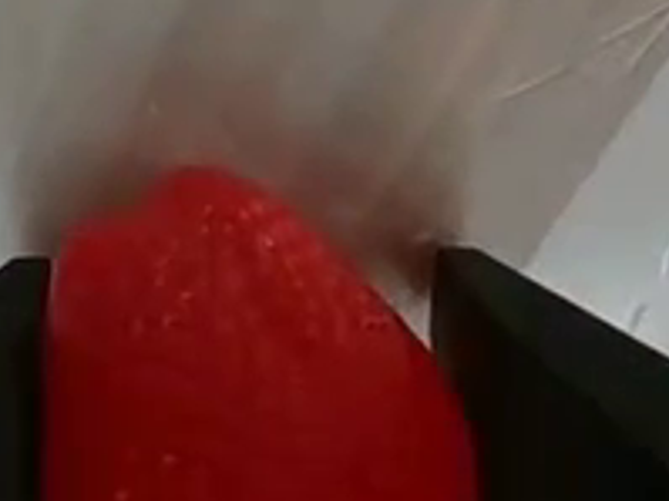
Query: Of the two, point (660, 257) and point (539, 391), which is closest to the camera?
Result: Point (539, 391)
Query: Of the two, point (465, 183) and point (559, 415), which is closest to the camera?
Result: Point (559, 415)
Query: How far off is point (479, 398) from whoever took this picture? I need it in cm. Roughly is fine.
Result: Roughly 10 centimeters
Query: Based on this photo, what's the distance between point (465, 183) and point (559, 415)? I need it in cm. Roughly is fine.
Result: Roughly 3 centimeters
